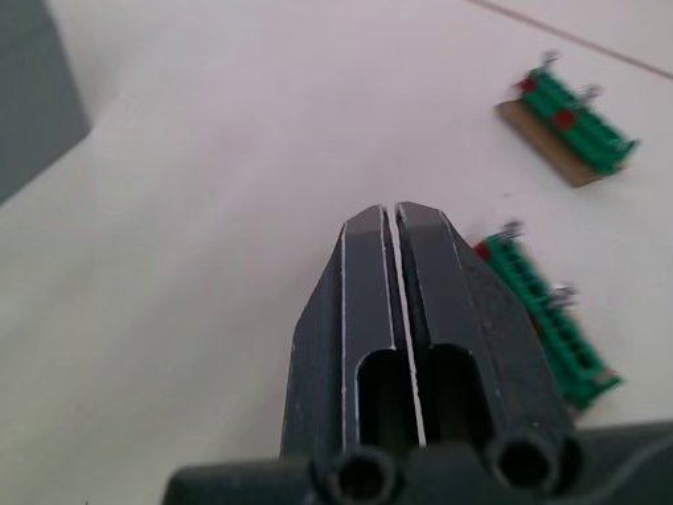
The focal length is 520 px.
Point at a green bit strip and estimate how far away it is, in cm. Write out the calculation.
Location: (549, 316)
Edge pixels: (502, 228), (598, 396)
Size in the image = sqrt((598 - 502)^2 + (396 - 228)^2) = 193 px
True size ≈ 4.5 cm
Depth = focal length * true size / size in the image = 520 * 4.5 / 193 = 12.1 cm
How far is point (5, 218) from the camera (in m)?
0.135
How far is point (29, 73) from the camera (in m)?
0.136
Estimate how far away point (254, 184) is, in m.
0.150
